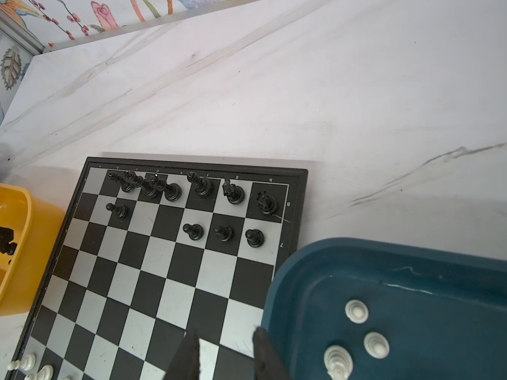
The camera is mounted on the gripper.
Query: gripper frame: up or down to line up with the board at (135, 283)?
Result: down
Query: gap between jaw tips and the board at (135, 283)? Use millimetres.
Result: 199 millimetres
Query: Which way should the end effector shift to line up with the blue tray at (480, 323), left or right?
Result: right
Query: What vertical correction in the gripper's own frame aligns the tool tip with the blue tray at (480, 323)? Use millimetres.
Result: down: 56 millimetres
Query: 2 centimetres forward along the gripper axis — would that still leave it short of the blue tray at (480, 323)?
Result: yes
